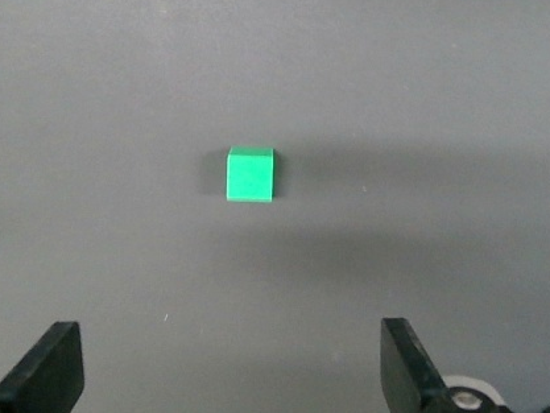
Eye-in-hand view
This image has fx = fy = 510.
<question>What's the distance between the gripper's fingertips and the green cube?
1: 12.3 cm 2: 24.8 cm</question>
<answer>2</answer>
